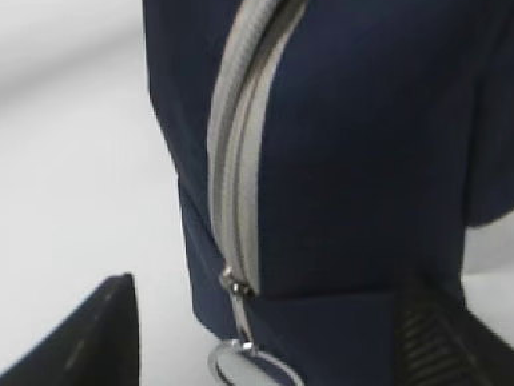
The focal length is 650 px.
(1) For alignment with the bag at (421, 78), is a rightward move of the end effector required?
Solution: yes
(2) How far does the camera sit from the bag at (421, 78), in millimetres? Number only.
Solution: 133
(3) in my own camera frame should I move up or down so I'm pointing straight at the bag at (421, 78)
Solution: up
